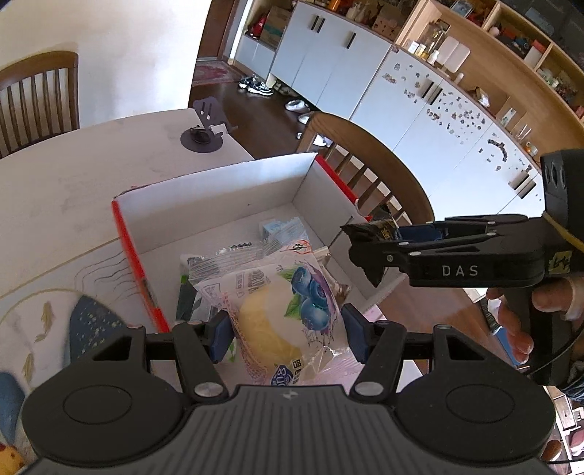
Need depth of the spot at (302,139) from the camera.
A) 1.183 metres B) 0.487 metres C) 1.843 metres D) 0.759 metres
D
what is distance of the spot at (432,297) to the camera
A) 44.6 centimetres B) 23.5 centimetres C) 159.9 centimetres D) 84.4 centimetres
C
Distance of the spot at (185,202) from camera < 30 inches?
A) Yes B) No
A
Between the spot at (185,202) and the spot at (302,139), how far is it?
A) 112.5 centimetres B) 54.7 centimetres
B
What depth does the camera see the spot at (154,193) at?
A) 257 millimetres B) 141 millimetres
A
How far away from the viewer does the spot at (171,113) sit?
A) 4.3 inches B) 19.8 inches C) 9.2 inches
B
